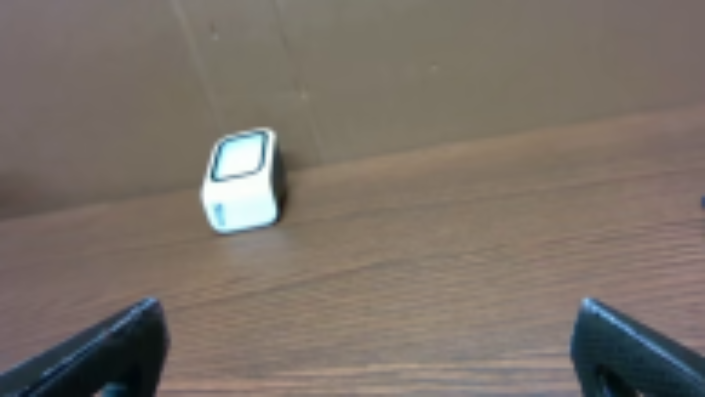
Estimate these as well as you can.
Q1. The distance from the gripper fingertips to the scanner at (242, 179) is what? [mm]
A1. 449 millimetres.

